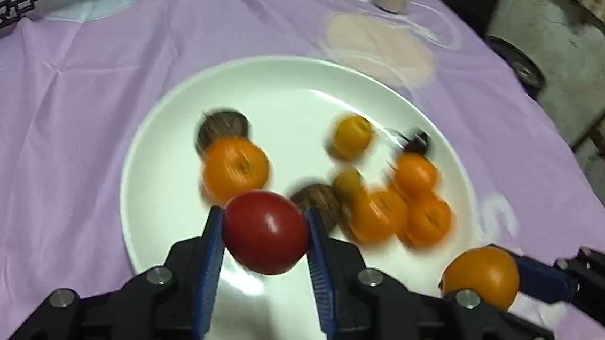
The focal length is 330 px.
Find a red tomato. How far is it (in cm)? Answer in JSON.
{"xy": [266, 239], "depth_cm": 10.1}
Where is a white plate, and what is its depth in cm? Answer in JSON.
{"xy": [178, 134], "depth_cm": 23.9}
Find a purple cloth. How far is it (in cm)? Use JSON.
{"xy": [23, 140], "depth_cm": 23.1}
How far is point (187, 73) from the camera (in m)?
0.311
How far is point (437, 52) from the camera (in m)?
0.409
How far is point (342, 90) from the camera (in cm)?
29.4
